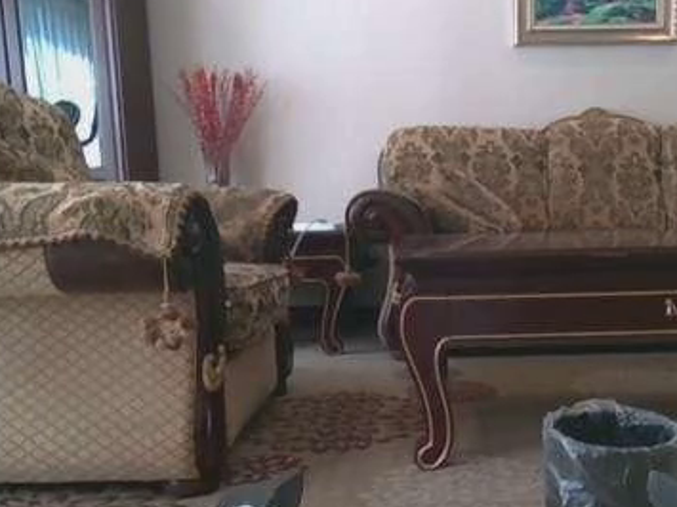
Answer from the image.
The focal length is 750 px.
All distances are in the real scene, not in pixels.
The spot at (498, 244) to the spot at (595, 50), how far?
Looks like 2297 millimeters.
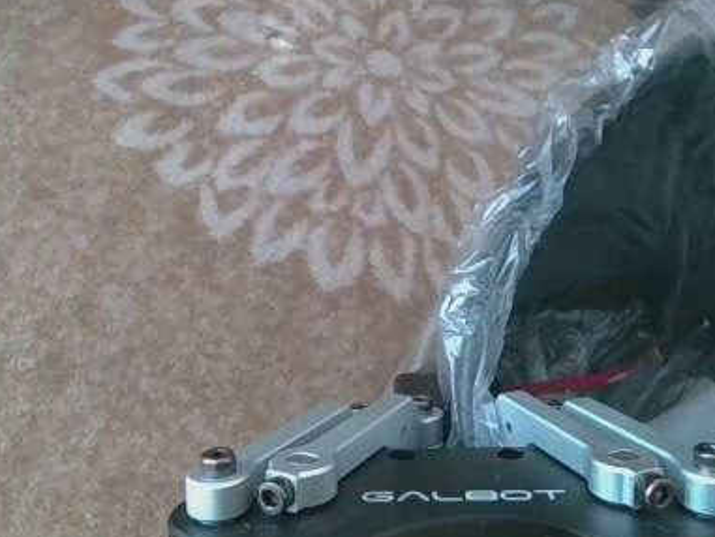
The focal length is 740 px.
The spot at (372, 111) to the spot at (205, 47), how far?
Looks like 143 millimeters.
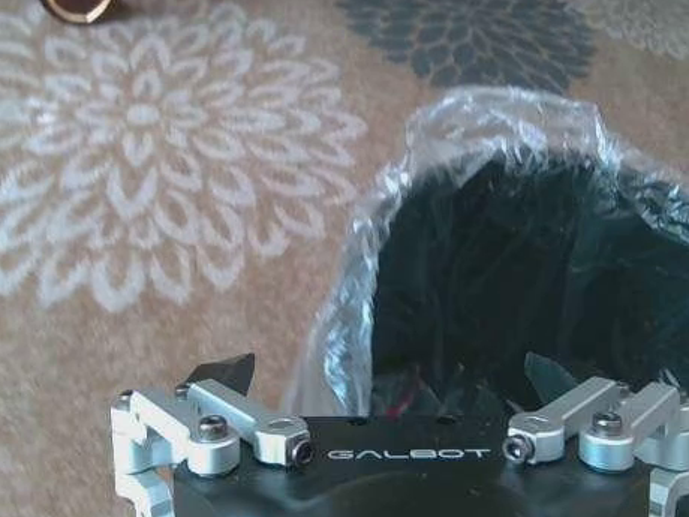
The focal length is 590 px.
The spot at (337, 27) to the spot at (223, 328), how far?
Looks like 437 millimeters.
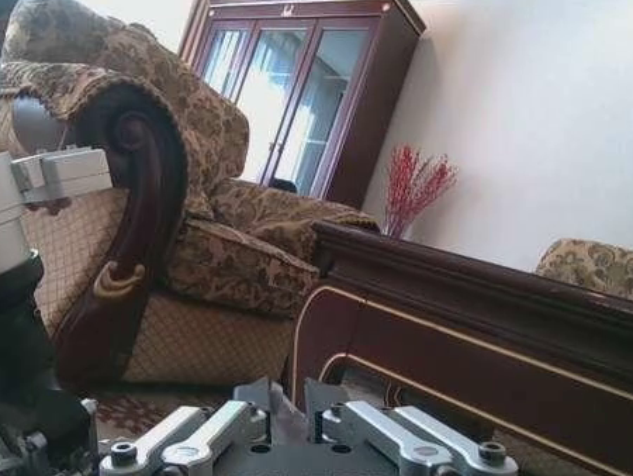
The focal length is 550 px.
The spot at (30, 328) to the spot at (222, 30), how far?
Looks like 3966 millimeters.
